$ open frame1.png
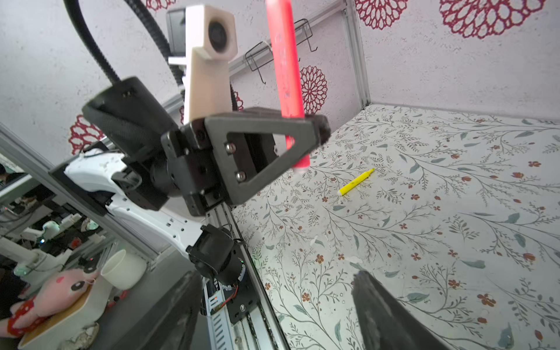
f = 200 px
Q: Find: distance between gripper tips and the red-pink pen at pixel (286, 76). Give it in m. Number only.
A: 0.106
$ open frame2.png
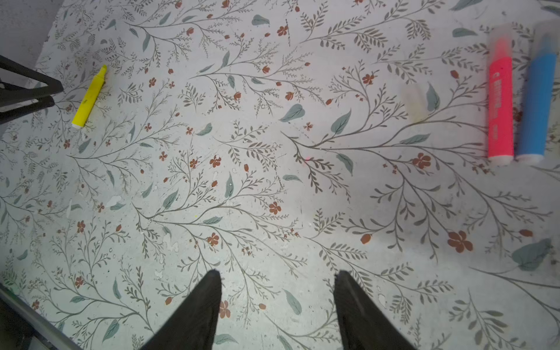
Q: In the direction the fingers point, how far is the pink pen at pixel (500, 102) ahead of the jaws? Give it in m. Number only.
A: 0.125
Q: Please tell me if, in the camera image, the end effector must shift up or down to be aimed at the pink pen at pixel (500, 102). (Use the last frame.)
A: up
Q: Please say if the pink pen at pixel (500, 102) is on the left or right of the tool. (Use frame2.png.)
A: right
